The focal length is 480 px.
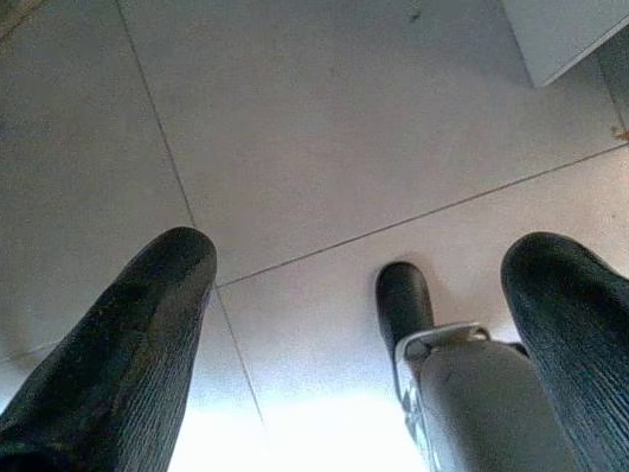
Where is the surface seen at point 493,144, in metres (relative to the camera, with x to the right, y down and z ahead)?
(0.227, -0.116, 0.601)

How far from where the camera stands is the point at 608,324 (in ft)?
0.227

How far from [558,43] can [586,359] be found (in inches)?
20.62

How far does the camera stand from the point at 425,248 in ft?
2.026

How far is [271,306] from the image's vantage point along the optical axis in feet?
2.122

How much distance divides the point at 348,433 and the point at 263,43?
0.528 m

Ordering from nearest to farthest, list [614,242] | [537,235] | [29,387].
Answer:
[29,387] < [537,235] < [614,242]

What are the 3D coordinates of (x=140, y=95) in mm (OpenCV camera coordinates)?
(-237, -192, 661)

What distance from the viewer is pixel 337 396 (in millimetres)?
642

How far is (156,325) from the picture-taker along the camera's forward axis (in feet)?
0.235

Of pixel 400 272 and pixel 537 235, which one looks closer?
pixel 537 235

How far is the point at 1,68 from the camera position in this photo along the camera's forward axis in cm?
68.7

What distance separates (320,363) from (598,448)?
1.937 ft

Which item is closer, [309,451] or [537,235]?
[537,235]

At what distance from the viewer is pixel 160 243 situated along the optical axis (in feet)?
0.313

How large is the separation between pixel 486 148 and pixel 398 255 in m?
0.175

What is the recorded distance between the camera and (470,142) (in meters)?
0.604

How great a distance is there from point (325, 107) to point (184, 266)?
56.4cm

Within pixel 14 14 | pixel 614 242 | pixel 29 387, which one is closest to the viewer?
pixel 29 387

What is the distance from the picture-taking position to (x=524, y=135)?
1.958 ft

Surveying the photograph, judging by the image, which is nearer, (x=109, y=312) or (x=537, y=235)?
(x=109, y=312)

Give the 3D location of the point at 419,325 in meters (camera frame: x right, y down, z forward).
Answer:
(0.125, 0.106, 0.572)

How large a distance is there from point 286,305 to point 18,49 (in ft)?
1.706
